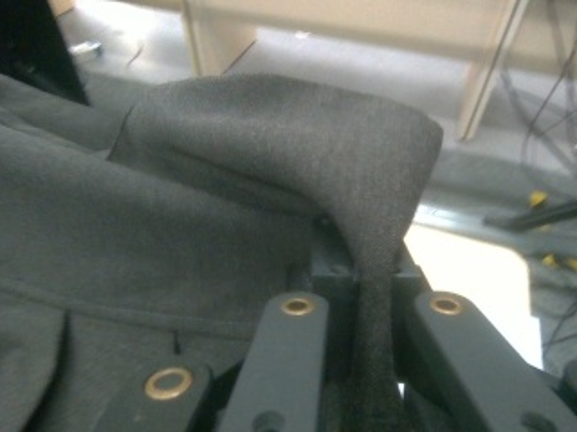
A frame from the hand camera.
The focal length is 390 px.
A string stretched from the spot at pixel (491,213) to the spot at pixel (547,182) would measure 0.34 m.
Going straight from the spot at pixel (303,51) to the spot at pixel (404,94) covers 0.67 m.
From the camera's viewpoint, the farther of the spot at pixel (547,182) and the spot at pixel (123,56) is the spot at pixel (123,56).
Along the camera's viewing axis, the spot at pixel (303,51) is 2.25 m out.
